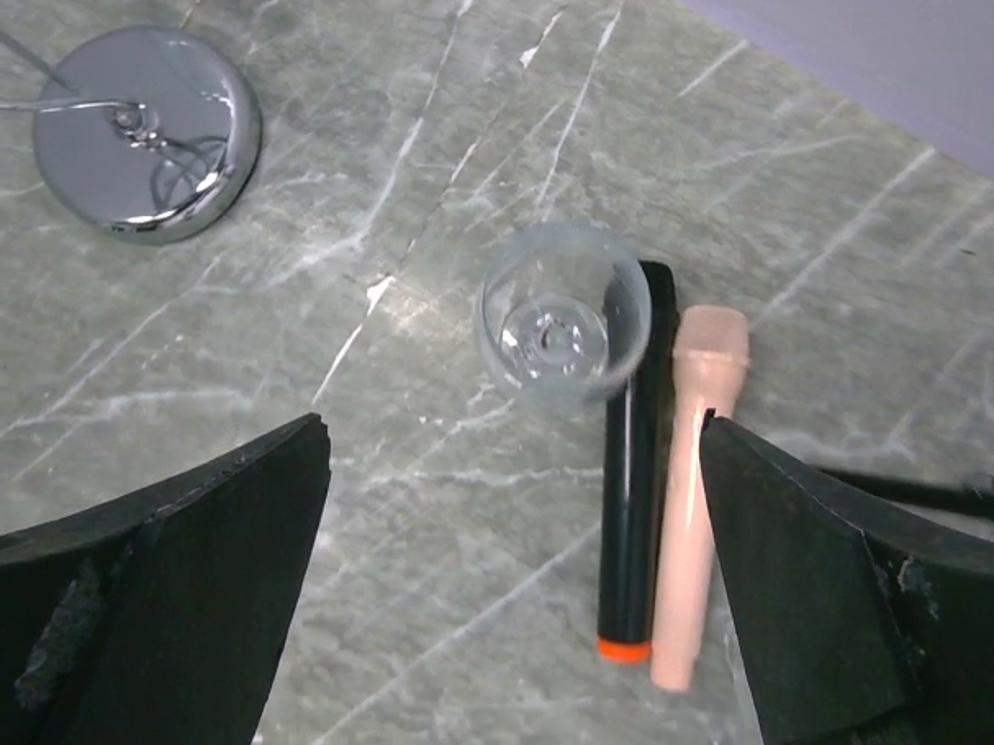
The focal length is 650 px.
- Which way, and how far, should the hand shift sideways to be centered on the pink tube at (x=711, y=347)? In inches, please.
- right: 4 in
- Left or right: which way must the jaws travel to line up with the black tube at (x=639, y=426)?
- right
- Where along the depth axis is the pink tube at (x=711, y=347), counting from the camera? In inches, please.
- approx. 15 in
